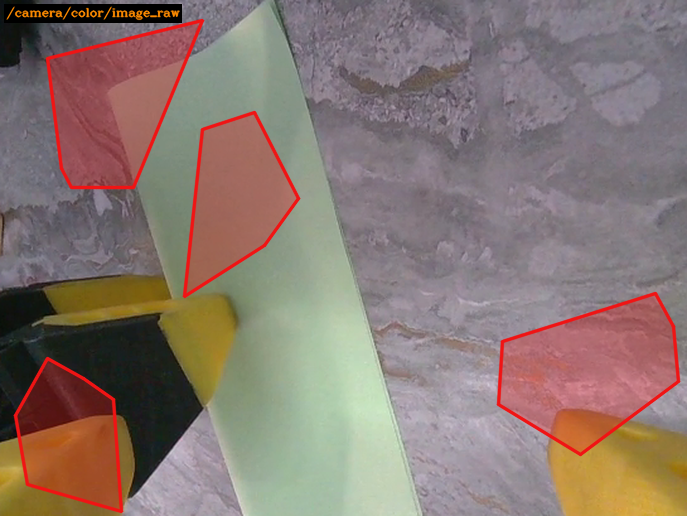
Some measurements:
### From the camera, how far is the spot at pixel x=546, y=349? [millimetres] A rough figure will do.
123 millimeters.

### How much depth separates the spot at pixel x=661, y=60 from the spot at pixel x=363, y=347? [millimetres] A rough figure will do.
75 millimeters.

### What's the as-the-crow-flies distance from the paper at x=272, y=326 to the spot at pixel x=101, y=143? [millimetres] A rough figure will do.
141 millimeters.

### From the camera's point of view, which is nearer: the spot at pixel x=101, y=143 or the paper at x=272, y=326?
The paper at x=272, y=326.

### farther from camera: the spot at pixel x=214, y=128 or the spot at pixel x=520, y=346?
The spot at pixel x=214, y=128.

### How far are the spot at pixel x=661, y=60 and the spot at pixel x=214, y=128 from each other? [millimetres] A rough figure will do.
144 millimeters.

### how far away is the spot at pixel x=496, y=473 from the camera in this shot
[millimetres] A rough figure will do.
145 millimeters.

